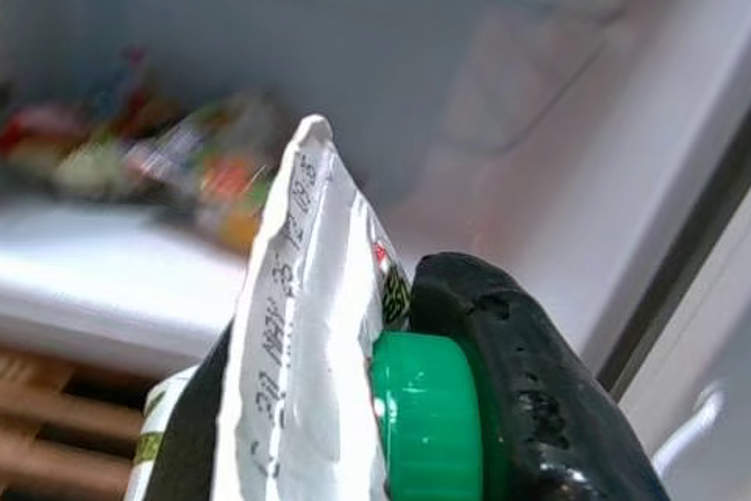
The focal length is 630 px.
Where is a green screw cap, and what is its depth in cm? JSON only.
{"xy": [430, 442], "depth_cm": 6.5}
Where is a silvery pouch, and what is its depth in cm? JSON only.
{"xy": [295, 311], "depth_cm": 6.9}
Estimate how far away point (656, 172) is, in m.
0.29
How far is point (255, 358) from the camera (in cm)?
6.1
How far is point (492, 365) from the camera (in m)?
0.07
